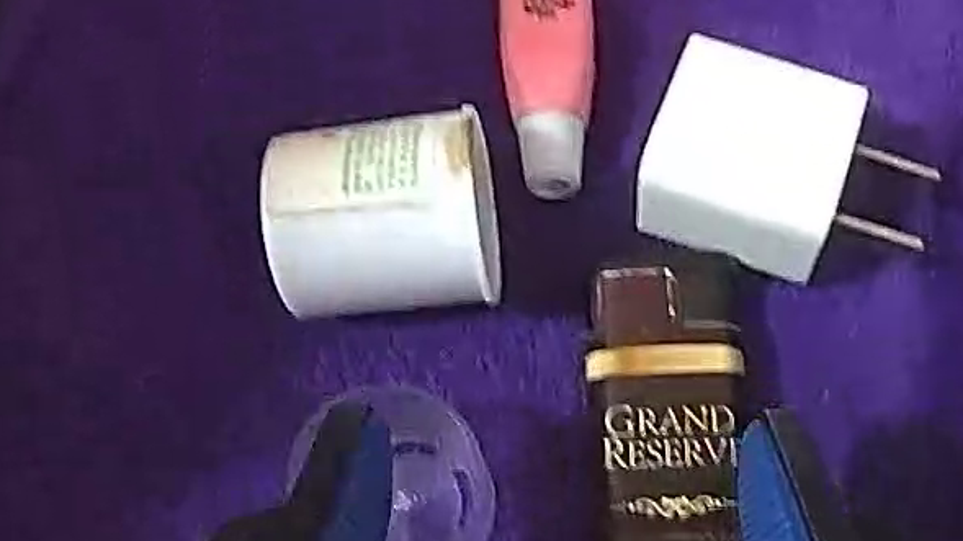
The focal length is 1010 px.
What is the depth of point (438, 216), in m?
0.137
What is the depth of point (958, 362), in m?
0.148
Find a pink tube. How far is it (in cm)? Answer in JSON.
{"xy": [548, 49], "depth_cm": 16.8}
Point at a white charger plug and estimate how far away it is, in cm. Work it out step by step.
Pixel: (757, 138)
Opposite edges: (759, 270), (825, 71)
Span in the image = √((825 − 759)² + (270 − 71)²) = 210 px
Real span ≈ 3.1 cm
Distance from the camera = focal length × real span / span in the image = 1010 × 3.1 / 210 = 14.9 cm
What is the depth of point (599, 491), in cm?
13.7
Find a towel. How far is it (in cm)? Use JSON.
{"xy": [31, 366], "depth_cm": 15.8}
